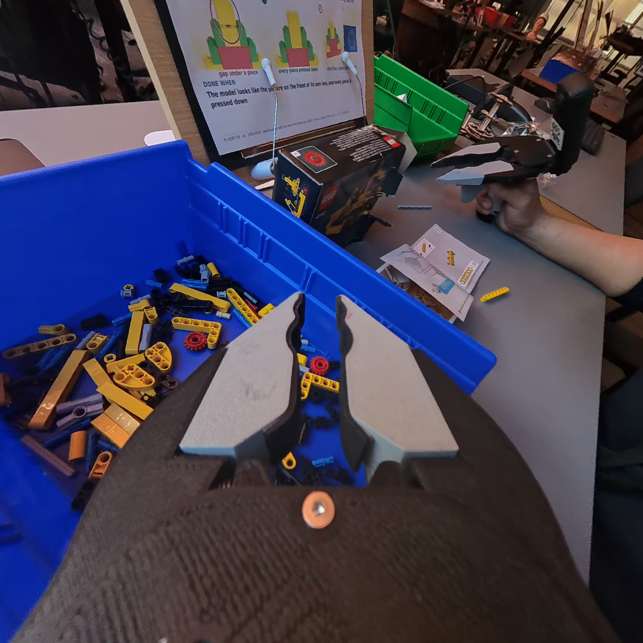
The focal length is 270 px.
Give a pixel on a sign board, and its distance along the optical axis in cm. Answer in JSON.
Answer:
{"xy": [278, 69], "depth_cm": 27.1}

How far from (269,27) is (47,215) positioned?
10.06 inches

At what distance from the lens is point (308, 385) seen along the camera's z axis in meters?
0.221

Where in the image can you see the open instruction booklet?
(438,268)

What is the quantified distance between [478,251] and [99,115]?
1.947 feet

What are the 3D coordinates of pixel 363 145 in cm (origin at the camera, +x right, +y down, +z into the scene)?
(3.7, -15.6, 23.9)

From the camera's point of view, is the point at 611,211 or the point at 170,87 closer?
the point at 170,87

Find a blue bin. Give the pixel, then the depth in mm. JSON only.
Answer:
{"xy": [87, 195], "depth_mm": 178}

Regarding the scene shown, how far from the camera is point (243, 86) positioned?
24.7 cm

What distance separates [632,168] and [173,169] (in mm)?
1432

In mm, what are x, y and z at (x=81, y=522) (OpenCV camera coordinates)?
(-46, 38, 52)

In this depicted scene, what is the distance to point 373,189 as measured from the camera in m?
0.282

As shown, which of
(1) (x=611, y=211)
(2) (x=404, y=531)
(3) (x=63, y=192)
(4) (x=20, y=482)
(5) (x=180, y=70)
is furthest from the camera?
(1) (x=611, y=211)

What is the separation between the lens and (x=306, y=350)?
0.248m

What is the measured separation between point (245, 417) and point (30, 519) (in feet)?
0.447

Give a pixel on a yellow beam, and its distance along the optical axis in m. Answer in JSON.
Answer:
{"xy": [494, 294], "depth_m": 0.364}

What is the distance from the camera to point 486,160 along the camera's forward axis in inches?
16.63

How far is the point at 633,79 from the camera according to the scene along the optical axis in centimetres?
313.8

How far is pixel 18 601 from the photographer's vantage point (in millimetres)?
89

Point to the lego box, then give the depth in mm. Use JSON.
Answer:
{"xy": [334, 184], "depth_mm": 205}

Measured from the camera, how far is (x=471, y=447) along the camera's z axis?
64 millimetres

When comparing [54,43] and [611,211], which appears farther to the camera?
[54,43]
